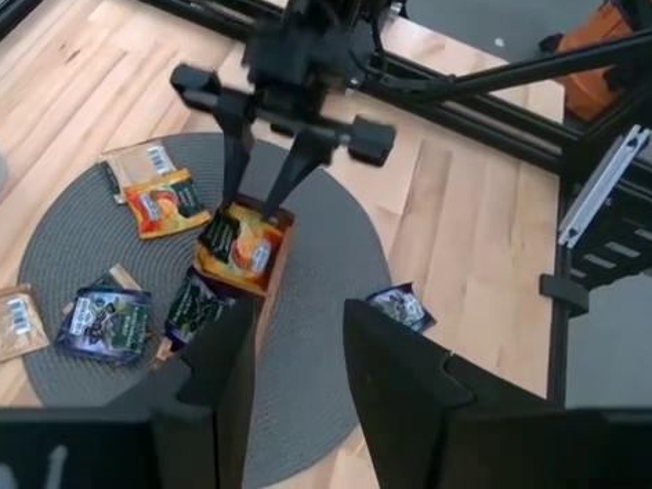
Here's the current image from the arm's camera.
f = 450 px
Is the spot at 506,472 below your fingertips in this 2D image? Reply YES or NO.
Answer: YES
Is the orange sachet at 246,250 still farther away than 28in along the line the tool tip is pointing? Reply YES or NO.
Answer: NO
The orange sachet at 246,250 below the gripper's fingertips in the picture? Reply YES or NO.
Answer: NO
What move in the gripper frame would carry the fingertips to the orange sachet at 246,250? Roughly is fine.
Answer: 1in to the left, 4in down, 12in forward
